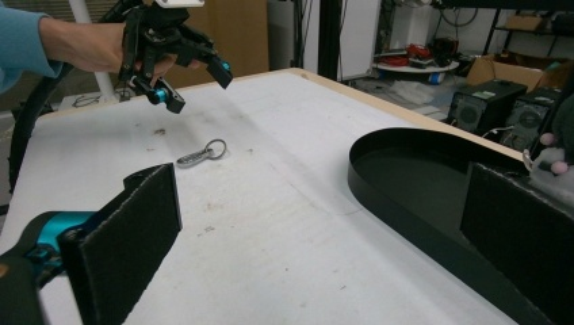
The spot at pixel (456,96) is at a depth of one hundred forty-six centimetres.
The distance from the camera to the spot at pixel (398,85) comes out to two hundred sixty-seven centimetres.
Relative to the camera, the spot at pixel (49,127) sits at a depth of forty-seven centimetres.
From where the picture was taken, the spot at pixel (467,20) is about two hundred ninety-seven centimetres away.
